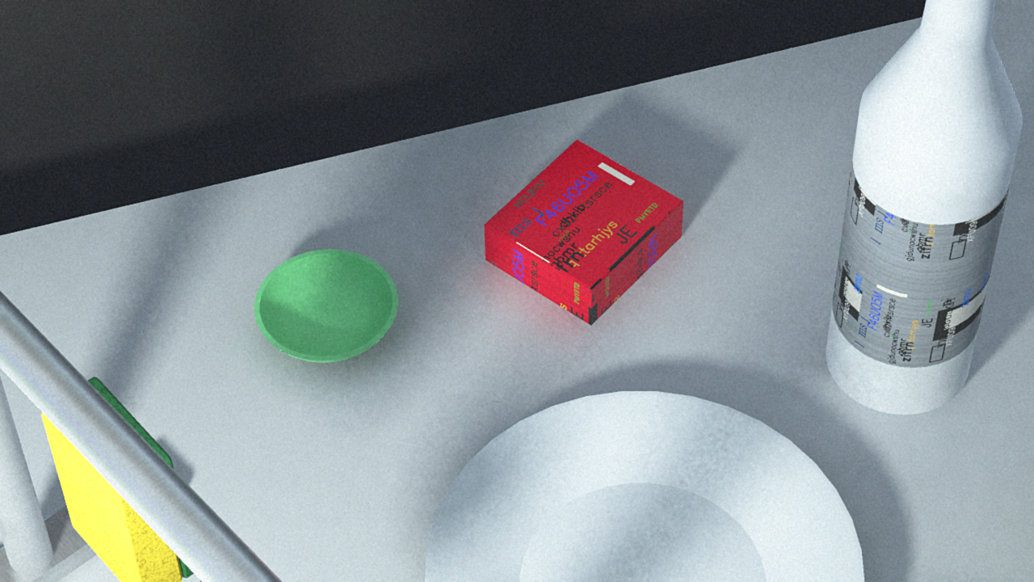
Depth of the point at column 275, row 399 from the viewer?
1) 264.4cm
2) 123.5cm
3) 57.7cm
2
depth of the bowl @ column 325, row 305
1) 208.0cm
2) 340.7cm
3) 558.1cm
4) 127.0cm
4
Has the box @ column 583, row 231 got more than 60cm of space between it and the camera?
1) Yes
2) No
1
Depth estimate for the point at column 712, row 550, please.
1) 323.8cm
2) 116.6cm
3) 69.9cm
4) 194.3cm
2
